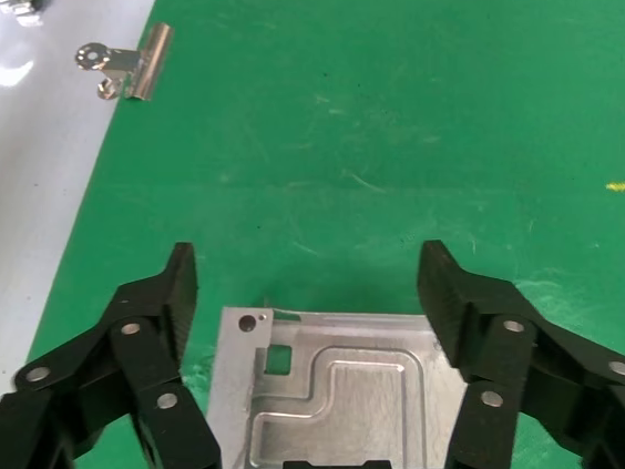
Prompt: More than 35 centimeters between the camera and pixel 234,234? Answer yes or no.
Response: No

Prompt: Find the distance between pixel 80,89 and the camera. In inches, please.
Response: 19.6 inches

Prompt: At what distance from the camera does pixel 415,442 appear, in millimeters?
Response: 219 millimeters

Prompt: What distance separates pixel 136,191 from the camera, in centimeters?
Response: 29.5 centimeters

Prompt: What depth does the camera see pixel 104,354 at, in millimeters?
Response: 110 millimeters

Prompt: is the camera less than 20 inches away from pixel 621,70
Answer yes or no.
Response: Yes

